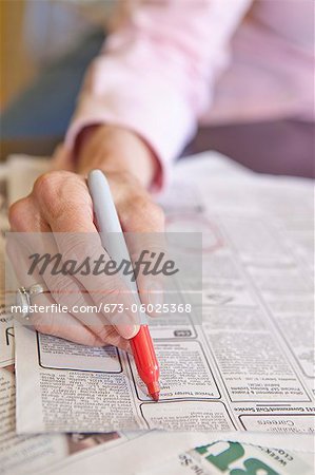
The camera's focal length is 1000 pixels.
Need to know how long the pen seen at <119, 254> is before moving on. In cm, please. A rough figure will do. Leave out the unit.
12
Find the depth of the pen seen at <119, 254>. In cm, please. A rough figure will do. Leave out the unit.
51
